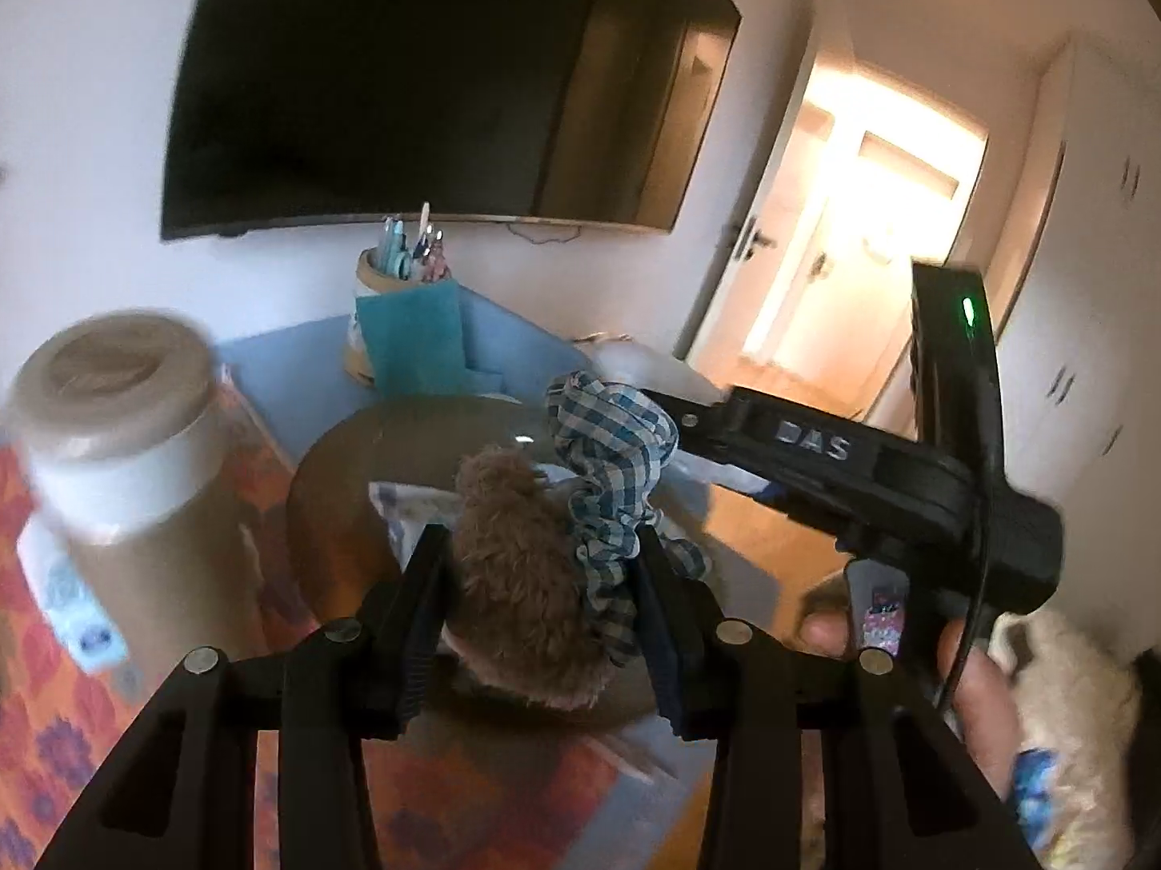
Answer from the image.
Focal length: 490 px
> I need the width of the brown plush. (in centimeters) No need to be exact. Don't use digits.
Three centimetres.
> What's the range from the camera to the brown plush in centimeters? No need to be exact. Don't use digits.
Nine centimetres.
